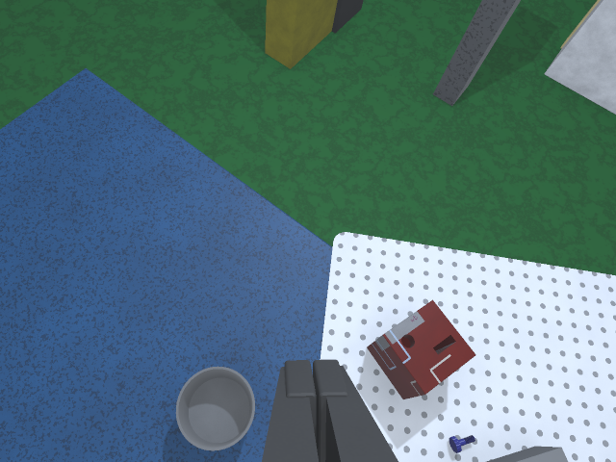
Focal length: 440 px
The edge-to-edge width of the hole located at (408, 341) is 1.2 centimetres.
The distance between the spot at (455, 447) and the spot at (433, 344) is 10.5 centimetres.
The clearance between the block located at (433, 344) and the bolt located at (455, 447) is 5.0 centimetres.
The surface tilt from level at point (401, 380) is 90°.
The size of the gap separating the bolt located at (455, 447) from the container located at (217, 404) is 19.0 centimetres.
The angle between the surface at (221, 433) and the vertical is 90°.
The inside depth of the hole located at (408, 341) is 1.2 centimetres.
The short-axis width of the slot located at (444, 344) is 0.7 centimetres.
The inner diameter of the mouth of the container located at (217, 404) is 6.4 centimetres.
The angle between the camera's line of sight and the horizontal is 64°.
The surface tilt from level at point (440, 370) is 0°.
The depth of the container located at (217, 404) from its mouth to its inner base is 4.0 centimetres.
